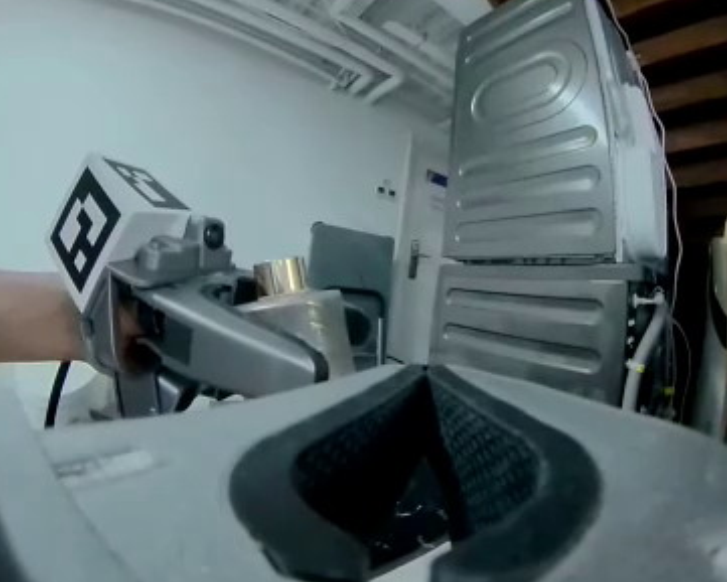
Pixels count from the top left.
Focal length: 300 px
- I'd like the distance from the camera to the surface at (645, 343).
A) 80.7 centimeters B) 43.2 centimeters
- B
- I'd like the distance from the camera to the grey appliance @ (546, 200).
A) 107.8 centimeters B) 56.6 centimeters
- B
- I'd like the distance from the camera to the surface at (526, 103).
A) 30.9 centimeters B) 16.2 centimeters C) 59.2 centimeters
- C
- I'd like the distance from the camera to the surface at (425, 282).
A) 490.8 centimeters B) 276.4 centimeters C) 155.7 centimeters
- B
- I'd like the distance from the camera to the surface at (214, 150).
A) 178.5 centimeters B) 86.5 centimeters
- A
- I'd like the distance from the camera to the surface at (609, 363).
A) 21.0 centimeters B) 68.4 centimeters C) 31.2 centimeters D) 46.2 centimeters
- D
